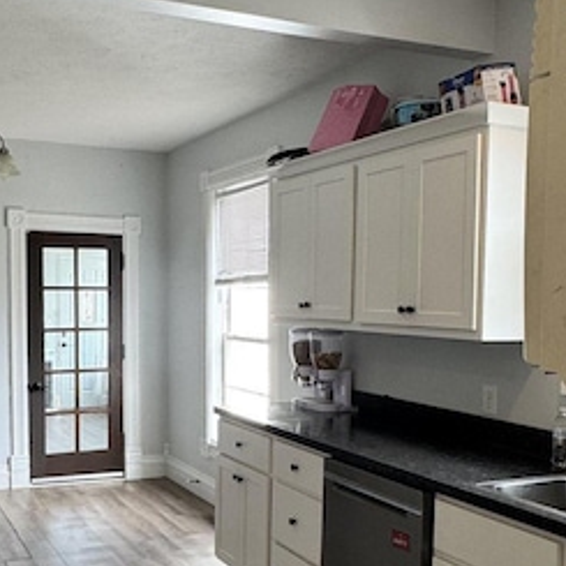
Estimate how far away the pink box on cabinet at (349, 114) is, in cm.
356.6
